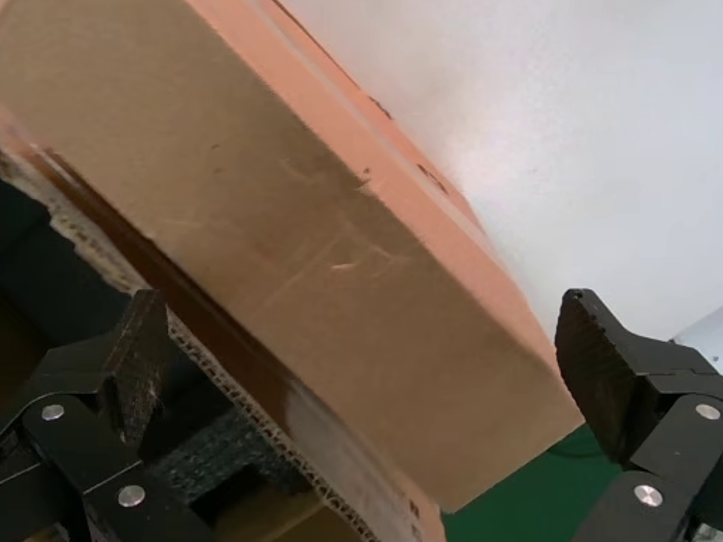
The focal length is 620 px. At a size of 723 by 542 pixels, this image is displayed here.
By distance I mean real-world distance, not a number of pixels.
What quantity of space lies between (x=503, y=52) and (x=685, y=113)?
12.9 cm

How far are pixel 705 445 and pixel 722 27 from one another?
1.275ft

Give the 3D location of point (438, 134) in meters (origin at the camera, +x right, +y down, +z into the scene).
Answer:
(0.050, -0.091, 0.416)

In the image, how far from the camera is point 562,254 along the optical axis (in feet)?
1.481

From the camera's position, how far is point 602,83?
1.340 ft

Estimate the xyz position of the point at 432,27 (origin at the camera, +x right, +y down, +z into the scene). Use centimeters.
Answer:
(4.4, -15.3, 39.0)

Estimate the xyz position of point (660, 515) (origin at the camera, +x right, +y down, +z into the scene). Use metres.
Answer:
(0.040, 0.033, 0.084)

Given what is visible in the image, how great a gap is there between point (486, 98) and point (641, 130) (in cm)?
10.6

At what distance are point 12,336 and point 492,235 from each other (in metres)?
0.394

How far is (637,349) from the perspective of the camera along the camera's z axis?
0.132 m

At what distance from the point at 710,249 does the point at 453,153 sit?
0.200m

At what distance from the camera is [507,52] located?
397 mm

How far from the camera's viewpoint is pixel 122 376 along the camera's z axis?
11.9 centimetres

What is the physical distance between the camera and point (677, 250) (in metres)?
0.455

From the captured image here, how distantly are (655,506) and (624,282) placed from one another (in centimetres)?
40.6

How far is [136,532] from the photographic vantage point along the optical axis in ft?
0.255

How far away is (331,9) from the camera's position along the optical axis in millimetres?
381

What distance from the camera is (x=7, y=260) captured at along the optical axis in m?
0.468
